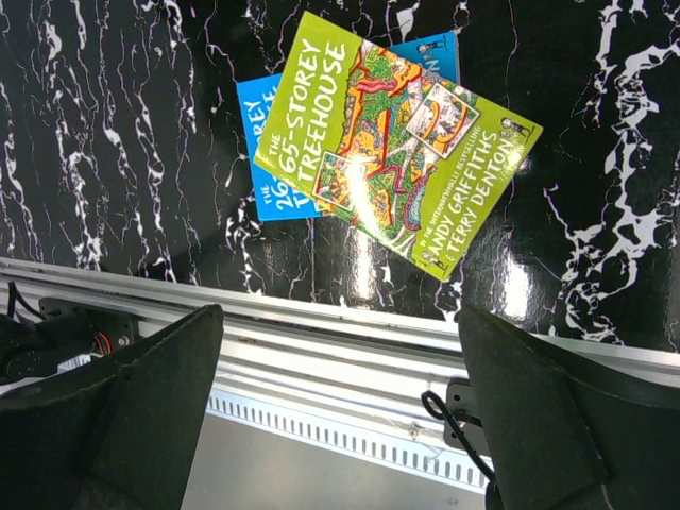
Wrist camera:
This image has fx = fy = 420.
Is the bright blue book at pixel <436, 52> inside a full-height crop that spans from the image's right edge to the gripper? yes
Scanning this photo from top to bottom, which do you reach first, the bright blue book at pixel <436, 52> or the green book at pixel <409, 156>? the bright blue book
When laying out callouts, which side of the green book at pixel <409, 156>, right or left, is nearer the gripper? left
